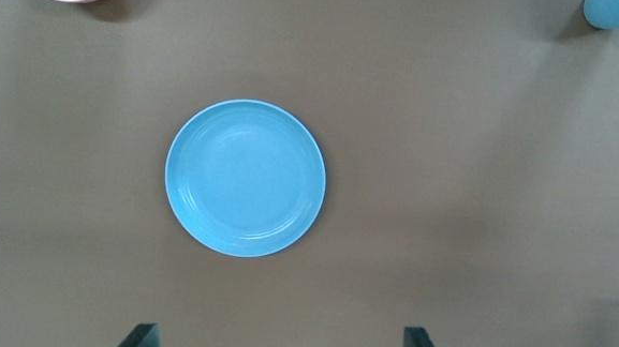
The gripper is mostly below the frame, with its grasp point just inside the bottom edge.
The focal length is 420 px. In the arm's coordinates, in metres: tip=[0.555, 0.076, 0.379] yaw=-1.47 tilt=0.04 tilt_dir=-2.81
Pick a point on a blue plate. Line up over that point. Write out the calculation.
Blue plate: pixel (246, 177)
Going straight down, the gripper lands at: (299, 187)
Gap right in the image ≈ -0.068 m
Gap up in the image ≈ 0.014 m
Image right, in the arm's axes = (cos(yaw), sin(yaw)) = (cos(-1.47), sin(-1.47)) = (0.101, -0.995)
Image up, in the arm's axes = (-sin(yaw), cos(yaw)) = (0.995, 0.101)
Move = gap right × image right + gap up × image up = -0.068 × (0.101, -0.995) + 0.014 × (0.995, 0.101) = (0.007, 0.069) m
Goal = tip + move = (0.555, 0.076) + (0.007, 0.069) = (0.562, 0.145) m
Distance to move = √(0.007² + 0.069²) = 0.069 m
Lined up already (within 0.02 m)? 0.069 ≥ 0.02, so no
